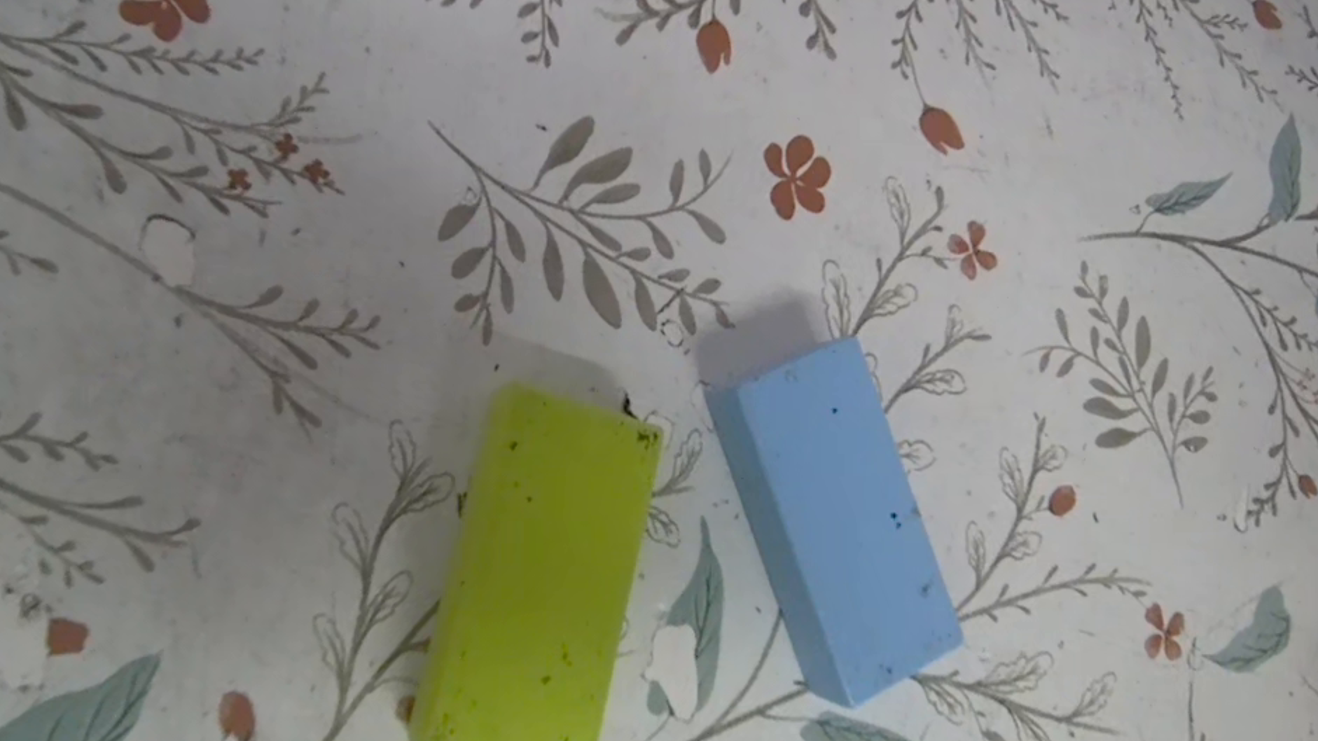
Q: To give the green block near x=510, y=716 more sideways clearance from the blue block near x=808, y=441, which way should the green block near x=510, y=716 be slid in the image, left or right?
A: left
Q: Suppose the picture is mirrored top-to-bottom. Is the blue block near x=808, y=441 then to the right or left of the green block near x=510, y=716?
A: right
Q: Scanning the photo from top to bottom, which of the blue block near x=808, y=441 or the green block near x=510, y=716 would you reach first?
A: the blue block
